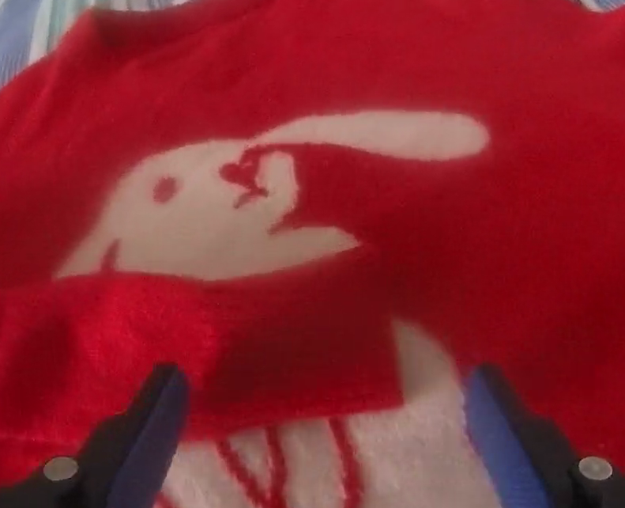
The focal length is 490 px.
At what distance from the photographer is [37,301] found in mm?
131

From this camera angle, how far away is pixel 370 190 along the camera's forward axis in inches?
6.49

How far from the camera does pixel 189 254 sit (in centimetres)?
16.2

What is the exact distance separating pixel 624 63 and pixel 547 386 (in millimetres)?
175

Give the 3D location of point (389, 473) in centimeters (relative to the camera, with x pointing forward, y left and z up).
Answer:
(11.5, -2.0, -5.6)

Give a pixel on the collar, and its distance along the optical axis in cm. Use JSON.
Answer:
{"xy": [203, 11], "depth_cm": 25.1}

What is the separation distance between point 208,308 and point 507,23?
19.5 centimetres

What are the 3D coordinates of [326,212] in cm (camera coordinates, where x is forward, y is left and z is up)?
(16.2, -0.5, 1.4)

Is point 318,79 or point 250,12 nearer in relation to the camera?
point 318,79

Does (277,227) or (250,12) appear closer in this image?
(277,227)

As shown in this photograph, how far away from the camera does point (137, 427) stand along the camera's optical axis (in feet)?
0.270

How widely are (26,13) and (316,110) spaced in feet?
1.036

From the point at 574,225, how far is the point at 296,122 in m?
0.113

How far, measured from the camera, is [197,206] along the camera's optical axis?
17.4 centimetres

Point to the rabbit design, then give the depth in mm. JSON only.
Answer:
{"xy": [250, 210], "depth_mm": 169}

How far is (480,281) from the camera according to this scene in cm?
14.2

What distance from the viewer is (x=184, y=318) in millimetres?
123

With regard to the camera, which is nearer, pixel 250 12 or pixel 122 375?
pixel 122 375

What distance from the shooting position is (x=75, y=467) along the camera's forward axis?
0.230 ft
